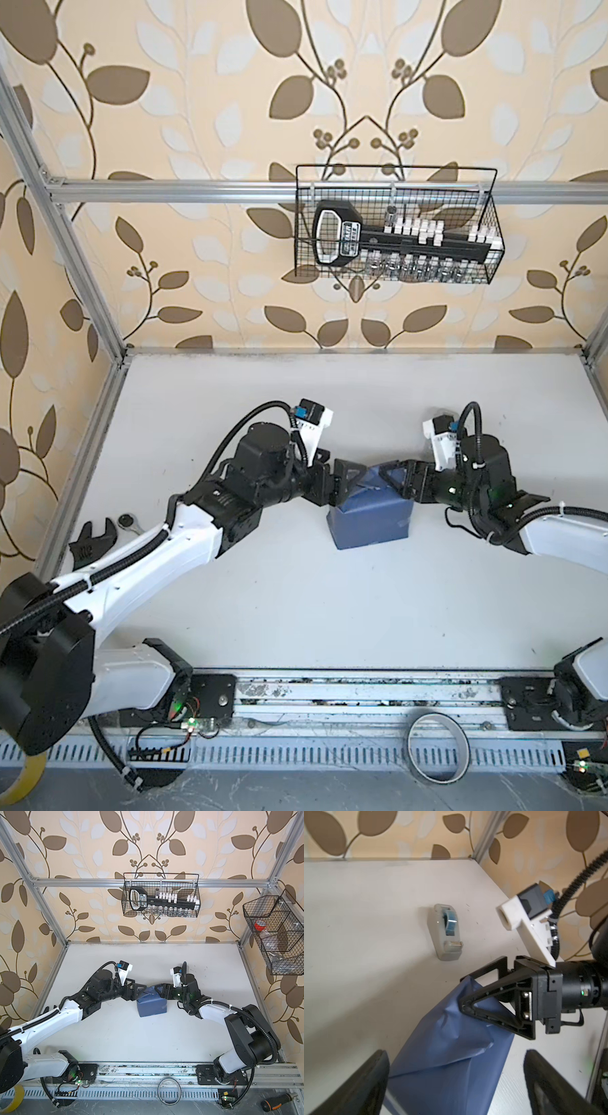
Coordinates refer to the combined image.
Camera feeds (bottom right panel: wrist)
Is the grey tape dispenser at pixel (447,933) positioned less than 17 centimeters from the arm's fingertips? no
